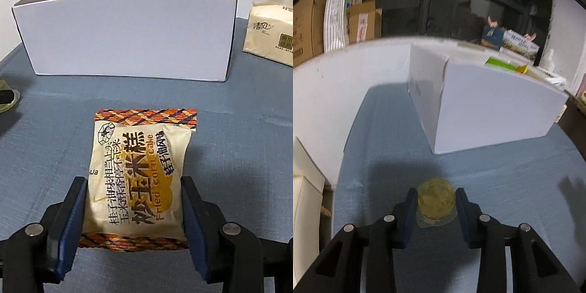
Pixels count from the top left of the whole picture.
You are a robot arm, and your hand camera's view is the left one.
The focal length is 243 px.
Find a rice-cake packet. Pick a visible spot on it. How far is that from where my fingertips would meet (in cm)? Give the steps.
Where the fingertips would meet: pixel (132, 187), depth ≈ 12.9 cm
Rice-cake packet: pixel (137, 177), depth ≈ 11.2 cm
Forward = object depth - fingertip depth = 11.2 - 12.9 = -1.7 cm
Right of the fingertips ≈ 0.2 cm
Down from the fingertips ≈ -1.0 cm
Total distance = √(forward² + right² + down²) = √((-1.7)² + 0.2² + (-1.0)²) = 2.0 cm
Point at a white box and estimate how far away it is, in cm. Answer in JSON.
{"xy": [127, 34], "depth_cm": 28.1}
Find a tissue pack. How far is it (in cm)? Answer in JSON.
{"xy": [286, 34], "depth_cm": 28.7}
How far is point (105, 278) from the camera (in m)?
0.162
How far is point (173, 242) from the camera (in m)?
0.102
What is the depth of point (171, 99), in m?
0.290
